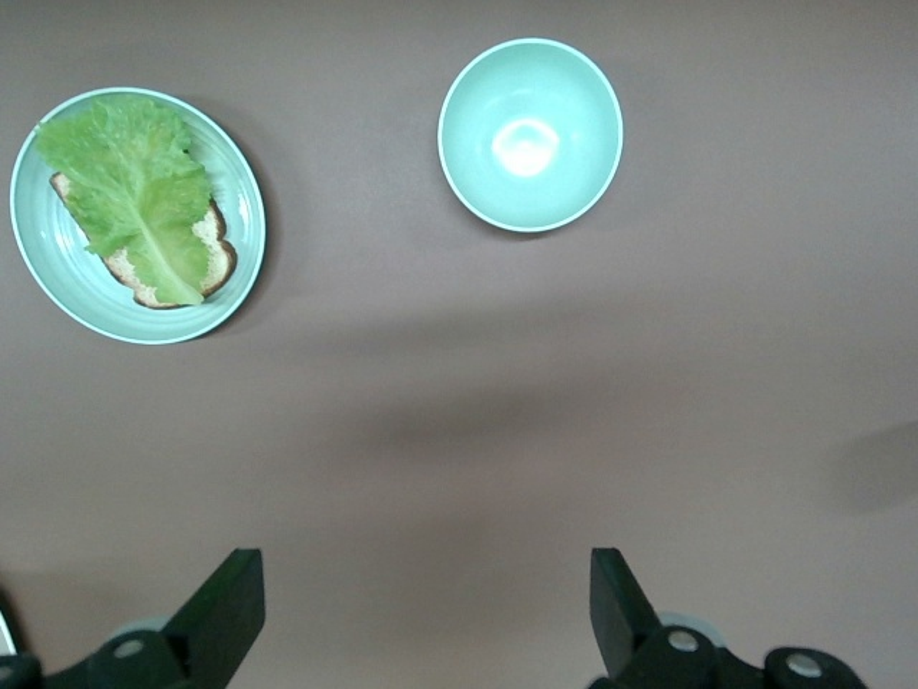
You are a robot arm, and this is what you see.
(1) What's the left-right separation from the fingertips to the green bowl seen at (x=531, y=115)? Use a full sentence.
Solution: In the left-right direction, the green bowl seen at (x=531, y=115) is displaced from the claw by 0.064 m right.
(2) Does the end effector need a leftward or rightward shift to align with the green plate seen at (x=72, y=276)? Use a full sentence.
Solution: To reach the green plate seen at (x=72, y=276), the hand has to go left.
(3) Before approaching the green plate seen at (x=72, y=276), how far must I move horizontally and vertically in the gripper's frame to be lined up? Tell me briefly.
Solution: Shift 0.317 m left and 0.098 m up.
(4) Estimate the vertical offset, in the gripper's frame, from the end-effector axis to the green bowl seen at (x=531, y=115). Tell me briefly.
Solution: It's 0.224 m up.
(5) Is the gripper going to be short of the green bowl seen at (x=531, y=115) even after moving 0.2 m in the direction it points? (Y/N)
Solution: Y.
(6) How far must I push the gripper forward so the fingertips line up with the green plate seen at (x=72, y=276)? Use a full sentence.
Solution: Ignoring sideways offset, the green plate seen at (x=72, y=276) is ahead of the fingertips along the gripper's pointing direction by 0.304 m.
